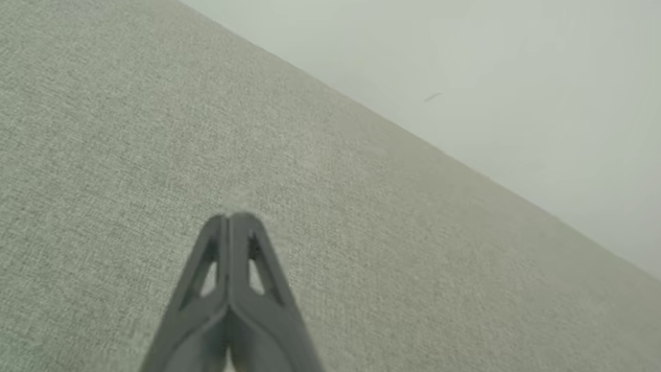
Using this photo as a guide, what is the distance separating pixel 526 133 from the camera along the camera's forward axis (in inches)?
28.67

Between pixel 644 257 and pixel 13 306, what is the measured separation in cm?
91.7

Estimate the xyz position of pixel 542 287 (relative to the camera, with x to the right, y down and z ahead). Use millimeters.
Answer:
(147, 73, 386)

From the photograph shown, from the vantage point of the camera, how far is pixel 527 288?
36.9 centimetres

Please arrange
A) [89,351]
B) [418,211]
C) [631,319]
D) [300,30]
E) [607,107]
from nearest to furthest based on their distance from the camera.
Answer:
[89,351] < [418,211] < [631,319] < [300,30] < [607,107]

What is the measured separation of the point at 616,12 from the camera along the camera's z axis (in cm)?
65.0

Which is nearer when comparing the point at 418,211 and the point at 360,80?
the point at 418,211

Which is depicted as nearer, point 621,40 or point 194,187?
point 194,187

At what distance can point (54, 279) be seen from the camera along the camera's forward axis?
165mm

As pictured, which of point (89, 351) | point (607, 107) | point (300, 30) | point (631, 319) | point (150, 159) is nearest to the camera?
point (89, 351)

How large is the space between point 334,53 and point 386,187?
333mm

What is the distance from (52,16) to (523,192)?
0.67 m

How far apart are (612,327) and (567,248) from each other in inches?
3.74

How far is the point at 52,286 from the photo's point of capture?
16.3 cm

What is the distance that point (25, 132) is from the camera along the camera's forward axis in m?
0.20

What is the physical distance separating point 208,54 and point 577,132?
55.2cm

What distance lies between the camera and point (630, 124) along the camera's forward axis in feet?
2.41

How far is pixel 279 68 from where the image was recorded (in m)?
0.43

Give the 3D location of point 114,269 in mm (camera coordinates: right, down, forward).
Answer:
(-83, 32, 182)

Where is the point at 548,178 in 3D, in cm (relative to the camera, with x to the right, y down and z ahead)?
(29.7, -0.9, 77.2)

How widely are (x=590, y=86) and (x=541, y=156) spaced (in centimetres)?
10.4

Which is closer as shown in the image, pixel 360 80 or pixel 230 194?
pixel 230 194

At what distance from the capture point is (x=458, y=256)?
1.132 ft
